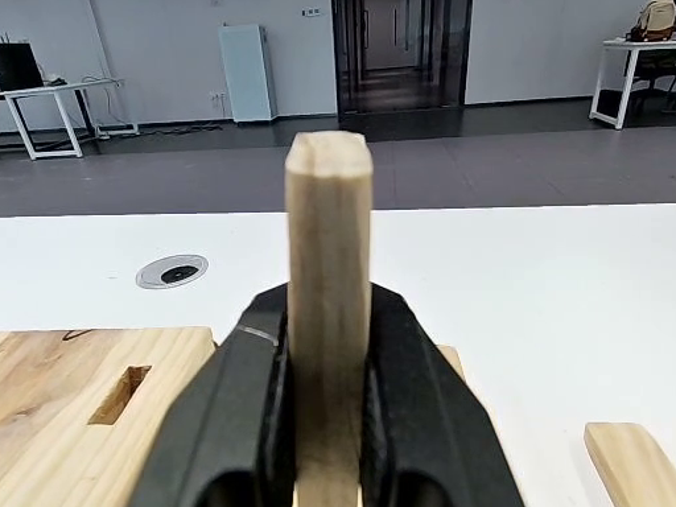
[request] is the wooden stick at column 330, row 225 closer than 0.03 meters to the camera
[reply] Nope.
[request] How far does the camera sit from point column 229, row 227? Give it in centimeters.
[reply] 37.0 centimeters.
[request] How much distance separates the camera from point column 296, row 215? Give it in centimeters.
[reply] 6.2 centimeters.
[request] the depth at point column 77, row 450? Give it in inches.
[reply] 5.6 inches.
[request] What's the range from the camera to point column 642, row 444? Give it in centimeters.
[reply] 14.8 centimeters.
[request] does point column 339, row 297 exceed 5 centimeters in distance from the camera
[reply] Yep.
